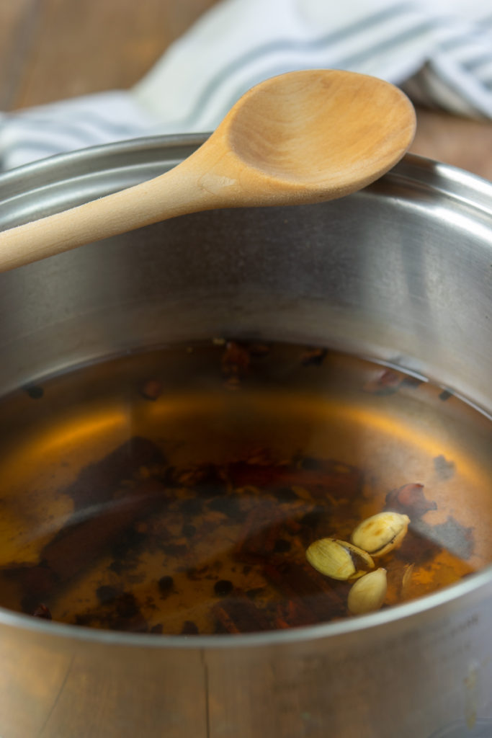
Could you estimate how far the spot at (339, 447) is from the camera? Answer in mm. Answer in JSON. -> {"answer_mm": 429}
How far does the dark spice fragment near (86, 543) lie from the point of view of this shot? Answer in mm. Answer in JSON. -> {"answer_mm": 401}
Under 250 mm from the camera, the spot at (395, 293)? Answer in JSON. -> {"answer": false}
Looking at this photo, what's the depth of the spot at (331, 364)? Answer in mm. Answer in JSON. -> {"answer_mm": 462}
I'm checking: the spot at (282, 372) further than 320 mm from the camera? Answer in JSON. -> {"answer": true}
